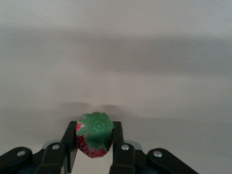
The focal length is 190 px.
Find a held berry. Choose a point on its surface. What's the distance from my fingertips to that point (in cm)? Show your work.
Where the fingertips would meet: at (96, 133), depth ≈ 16.4 cm
Held berry: at (94, 141), depth ≈ 13.7 cm
Ahead = object depth − fingertip depth = 13.7 − 16.4 = -2.7 cm
Right of the fingertips ≈ 0.0 cm
Down from the fingertips ≈ -0.4 cm
Straight-line distance = √(ahead² + right² + down²) = √((-2.7)² + 0.0² + (-0.4)²) = 2.7 cm
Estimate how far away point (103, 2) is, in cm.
14.7
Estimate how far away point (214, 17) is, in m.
0.147
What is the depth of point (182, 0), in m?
0.145
